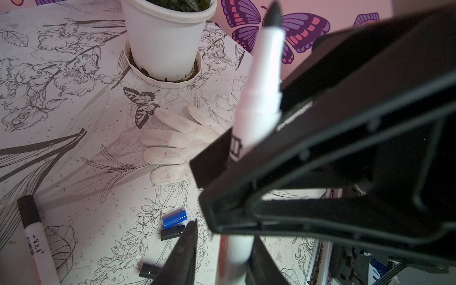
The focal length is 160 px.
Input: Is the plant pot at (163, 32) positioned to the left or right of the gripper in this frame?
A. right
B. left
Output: B
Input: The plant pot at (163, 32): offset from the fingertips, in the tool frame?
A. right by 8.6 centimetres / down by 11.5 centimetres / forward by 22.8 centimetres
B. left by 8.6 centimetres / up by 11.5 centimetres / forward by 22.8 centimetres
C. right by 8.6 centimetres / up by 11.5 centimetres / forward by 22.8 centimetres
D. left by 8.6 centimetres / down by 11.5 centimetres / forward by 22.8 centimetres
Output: B
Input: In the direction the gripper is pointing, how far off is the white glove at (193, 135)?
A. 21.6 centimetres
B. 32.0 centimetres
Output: A
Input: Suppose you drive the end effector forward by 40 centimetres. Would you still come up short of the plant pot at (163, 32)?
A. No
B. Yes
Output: A
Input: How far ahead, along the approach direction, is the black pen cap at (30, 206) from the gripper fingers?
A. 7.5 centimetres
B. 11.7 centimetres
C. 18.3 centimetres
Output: A
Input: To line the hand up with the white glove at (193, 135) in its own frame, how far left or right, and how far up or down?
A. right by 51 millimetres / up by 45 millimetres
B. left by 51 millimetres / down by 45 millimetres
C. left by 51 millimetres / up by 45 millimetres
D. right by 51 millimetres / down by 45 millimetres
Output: B
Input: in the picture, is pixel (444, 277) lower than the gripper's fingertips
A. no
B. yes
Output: B
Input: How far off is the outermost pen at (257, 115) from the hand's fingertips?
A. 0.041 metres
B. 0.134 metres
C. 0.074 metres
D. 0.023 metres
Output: C
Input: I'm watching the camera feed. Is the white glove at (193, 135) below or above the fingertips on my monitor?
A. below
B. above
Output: B
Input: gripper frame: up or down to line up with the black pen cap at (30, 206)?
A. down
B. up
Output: A
